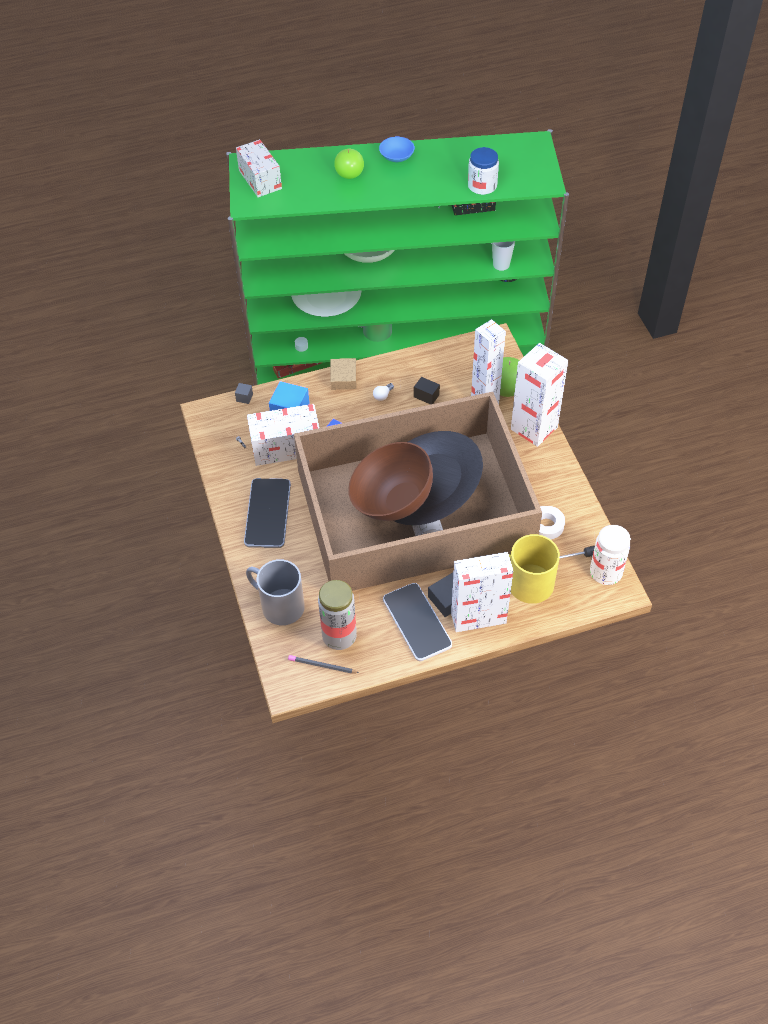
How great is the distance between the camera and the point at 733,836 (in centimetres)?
290.9

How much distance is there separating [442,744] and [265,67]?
2.836 metres

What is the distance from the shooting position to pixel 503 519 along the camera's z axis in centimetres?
223.2

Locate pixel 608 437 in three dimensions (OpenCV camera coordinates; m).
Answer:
(0.659, -0.219, 3.605)

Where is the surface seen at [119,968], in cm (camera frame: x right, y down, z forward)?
(-59.4, 102.5, 275.7)

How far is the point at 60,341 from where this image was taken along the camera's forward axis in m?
3.861

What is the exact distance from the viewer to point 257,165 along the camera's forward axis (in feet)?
10.281

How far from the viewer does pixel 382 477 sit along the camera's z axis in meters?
2.354

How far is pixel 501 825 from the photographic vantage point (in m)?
2.934

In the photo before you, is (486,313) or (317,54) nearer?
(486,313)

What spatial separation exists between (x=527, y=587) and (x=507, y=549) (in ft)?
0.371

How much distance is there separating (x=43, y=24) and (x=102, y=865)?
3.440 m

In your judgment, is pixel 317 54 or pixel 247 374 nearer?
pixel 247 374

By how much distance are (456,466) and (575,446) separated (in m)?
1.328

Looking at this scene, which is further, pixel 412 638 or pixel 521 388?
pixel 521 388

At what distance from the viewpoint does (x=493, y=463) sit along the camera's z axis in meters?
2.453

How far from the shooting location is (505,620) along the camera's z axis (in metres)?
2.235
